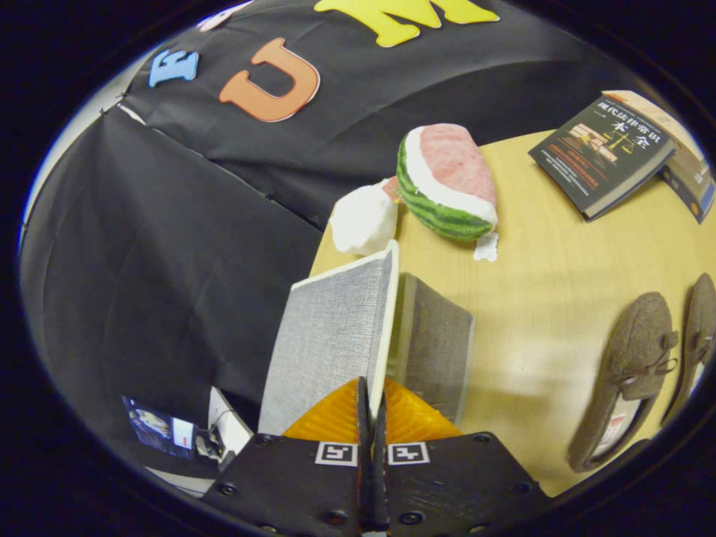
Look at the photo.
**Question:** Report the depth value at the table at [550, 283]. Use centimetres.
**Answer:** 23.2cm

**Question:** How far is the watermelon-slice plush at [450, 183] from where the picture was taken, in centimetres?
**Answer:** 28.9cm

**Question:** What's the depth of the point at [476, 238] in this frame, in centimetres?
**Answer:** 30.0cm

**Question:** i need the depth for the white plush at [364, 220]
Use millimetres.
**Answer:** 431mm

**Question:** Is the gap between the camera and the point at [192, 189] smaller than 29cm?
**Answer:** No

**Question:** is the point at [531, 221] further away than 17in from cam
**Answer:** No

